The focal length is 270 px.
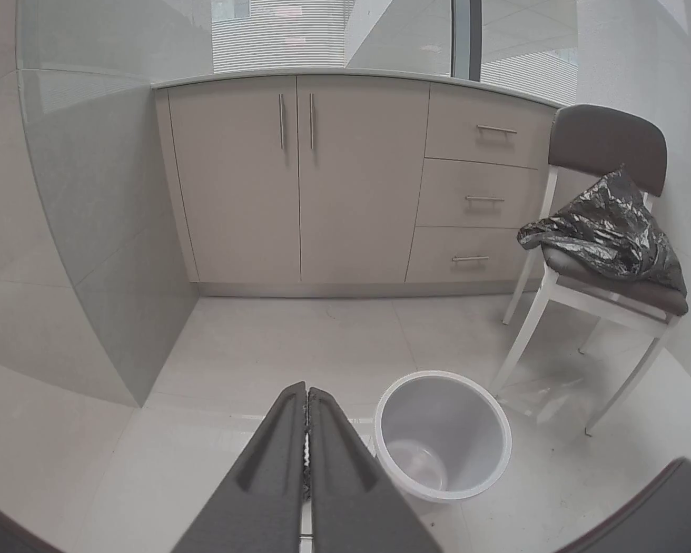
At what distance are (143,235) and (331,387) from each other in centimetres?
66.6

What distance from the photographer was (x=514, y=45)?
3.169 feet

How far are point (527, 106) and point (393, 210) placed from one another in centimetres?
56.8

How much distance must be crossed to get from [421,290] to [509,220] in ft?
1.410

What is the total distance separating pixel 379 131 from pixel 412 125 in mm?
99

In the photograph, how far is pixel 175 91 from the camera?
1.827 ft

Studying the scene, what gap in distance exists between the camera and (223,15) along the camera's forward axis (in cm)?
78.5

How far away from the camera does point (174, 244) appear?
77.3 centimetres

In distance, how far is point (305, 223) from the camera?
2.744 ft

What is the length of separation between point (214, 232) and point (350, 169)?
0.480m

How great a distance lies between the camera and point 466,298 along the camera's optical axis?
1.139 m

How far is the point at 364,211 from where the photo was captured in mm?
838

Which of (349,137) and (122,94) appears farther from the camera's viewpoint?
(349,137)

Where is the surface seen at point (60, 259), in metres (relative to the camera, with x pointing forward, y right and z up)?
(0.320, -0.498, 0.016)

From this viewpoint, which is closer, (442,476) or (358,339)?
(442,476)

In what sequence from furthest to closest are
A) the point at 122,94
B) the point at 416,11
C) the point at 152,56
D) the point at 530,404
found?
1. the point at 416,11
2. the point at 530,404
3. the point at 152,56
4. the point at 122,94

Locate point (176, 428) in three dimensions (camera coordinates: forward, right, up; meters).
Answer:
(0.555, -0.405, -0.395)

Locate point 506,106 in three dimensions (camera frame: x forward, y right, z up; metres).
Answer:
(0.694, 0.520, 0.505)

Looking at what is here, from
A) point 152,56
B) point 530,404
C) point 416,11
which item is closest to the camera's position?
point 152,56

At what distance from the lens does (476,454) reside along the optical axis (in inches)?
17.98

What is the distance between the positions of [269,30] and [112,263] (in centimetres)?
112.9

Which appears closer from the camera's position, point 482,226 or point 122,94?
point 122,94

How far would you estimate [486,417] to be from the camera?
450mm
